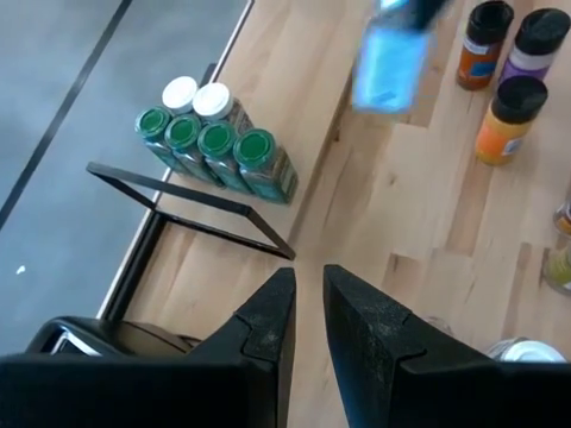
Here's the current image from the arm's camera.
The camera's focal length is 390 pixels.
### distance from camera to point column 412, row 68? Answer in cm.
Around 29.8 cm

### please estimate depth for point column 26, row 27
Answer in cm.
Around 218.9 cm

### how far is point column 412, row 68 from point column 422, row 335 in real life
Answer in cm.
Around 27.7 cm

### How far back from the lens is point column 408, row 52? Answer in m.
Around 0.287 m

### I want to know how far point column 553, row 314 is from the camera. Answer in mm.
Around 409 mm

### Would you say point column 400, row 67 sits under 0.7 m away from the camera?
Yes

